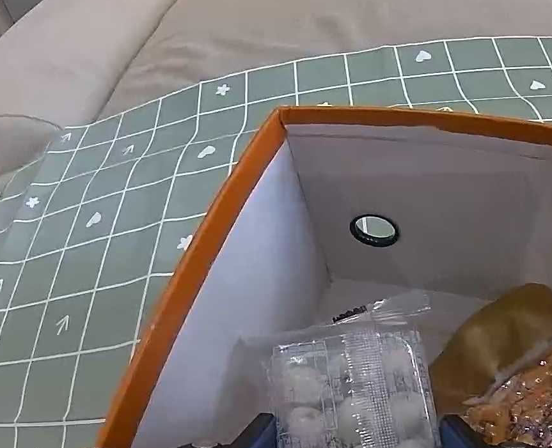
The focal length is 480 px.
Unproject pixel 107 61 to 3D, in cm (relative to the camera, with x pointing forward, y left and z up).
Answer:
(61.3, 23.9, 23.1)

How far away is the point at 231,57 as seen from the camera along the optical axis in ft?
1.611

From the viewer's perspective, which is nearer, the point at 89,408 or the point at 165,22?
the point at 89,408

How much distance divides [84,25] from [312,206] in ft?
2.013

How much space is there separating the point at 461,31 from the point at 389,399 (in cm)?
41.5

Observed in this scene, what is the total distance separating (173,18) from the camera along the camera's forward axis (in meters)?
0.665

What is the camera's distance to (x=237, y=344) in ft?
0.566

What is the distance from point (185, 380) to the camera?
0.470 feet

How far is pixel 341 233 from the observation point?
23.0cm

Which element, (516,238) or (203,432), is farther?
(516,238)

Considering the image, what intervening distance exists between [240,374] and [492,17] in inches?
17.80

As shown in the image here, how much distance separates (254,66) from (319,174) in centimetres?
30.1

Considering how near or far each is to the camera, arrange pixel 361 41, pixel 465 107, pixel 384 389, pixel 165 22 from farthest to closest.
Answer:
pixel 165 22 > pixel 361 41 > pixel 465 107 > pixel 384 389

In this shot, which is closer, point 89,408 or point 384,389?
point 384,389

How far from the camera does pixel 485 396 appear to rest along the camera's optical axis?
174mm

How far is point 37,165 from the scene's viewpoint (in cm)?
47.8

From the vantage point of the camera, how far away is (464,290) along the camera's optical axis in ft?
0.742

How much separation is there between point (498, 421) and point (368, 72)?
0.337 meters

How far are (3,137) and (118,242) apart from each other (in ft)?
1.007

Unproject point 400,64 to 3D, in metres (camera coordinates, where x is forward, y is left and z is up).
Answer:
(0.414, -0.107, 0.150)

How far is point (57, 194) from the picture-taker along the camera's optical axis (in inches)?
16.75

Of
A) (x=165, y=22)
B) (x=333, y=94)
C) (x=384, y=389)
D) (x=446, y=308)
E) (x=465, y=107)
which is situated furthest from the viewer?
(x=165, y=22)

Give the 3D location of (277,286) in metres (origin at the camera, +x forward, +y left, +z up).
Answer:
(0.202, 0.000, -0.026)
